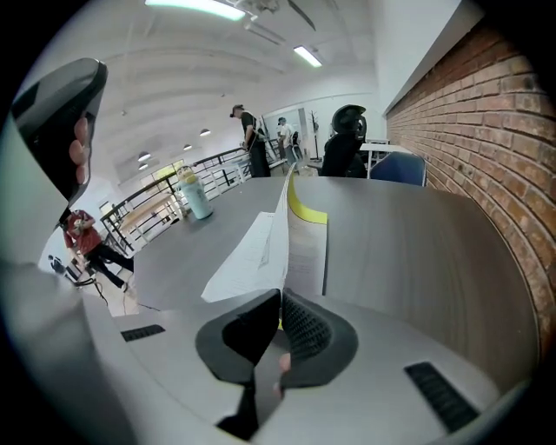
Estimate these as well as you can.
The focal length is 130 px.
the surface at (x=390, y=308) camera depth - 5.1 in
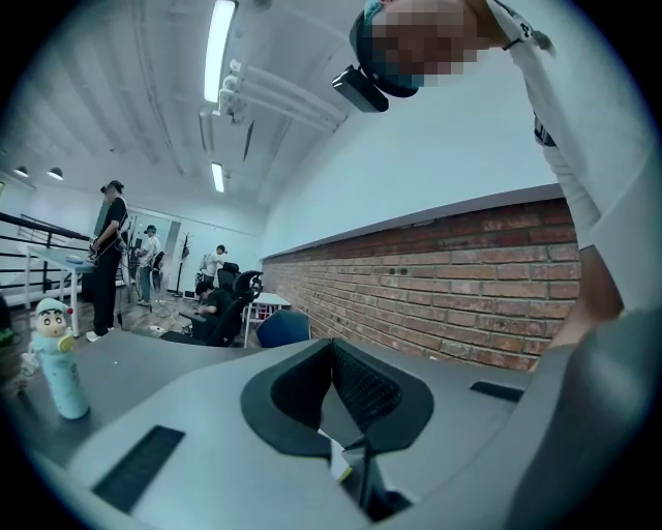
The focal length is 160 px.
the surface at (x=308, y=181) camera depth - 75.8 in
